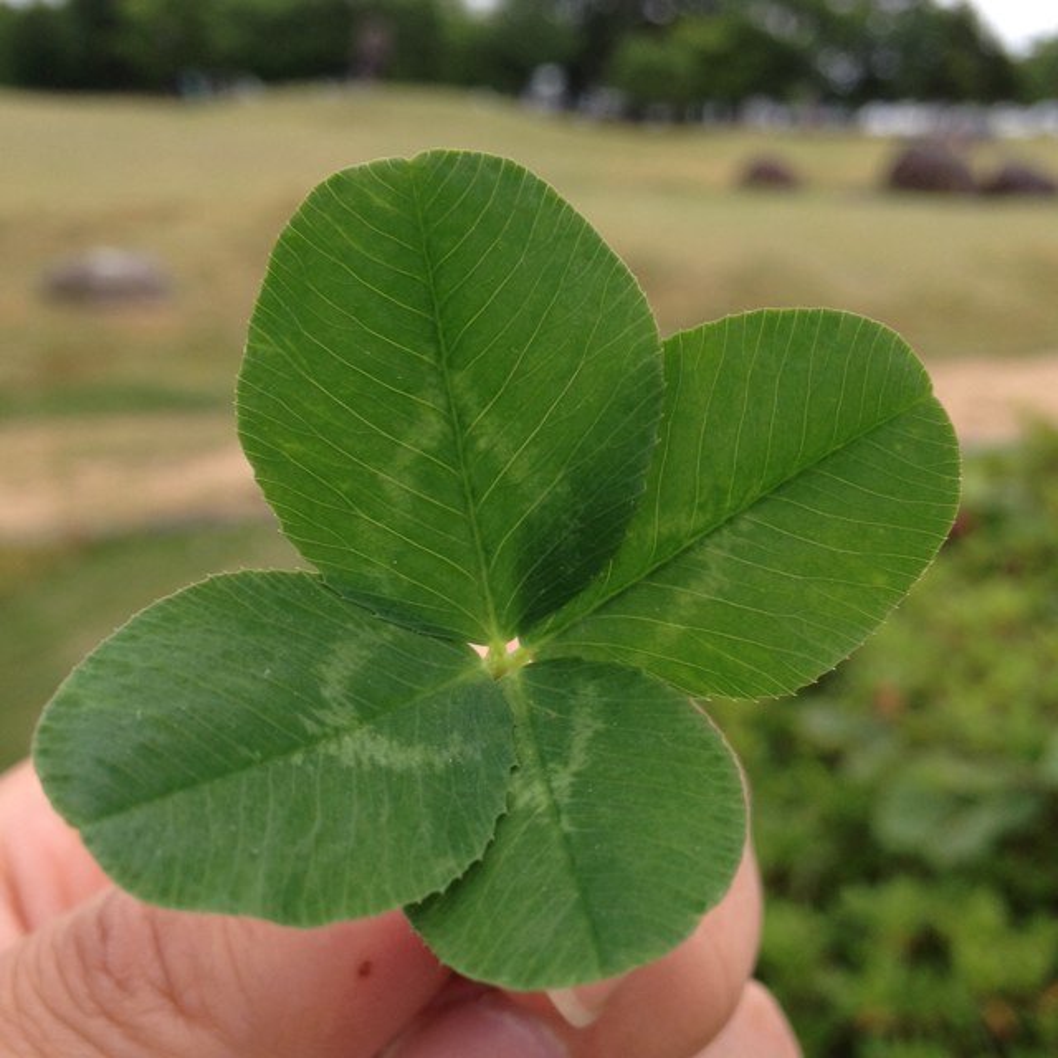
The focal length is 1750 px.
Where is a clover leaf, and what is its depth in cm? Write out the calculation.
Location: (498, 534)
Opposite edges: (147, 898), (815, 309)
Apparent size = sqrt((815 - 147)^2 + (898 - 309)^2) = 891 px
Physical size ≈ 6.5 cm
Depth = focal length * physical size / apparent size = 1750 * 6.5 / 891 = 12.8 cm
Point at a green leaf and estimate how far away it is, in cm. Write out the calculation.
Location: (450, 394)
Opposite edges: (410, 162), (493, 642)
Apparent size = sqrt((493 - 410)^2 + (642 - 162)^2) = 487 px
Physical size ≈ 3.5 cm
Depth = focal length * physical size / apparent size = 1750 * 3.5 / 487 = 12.6 cm
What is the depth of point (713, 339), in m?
0.128
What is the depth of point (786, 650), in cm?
13.1
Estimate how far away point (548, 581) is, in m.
0.131
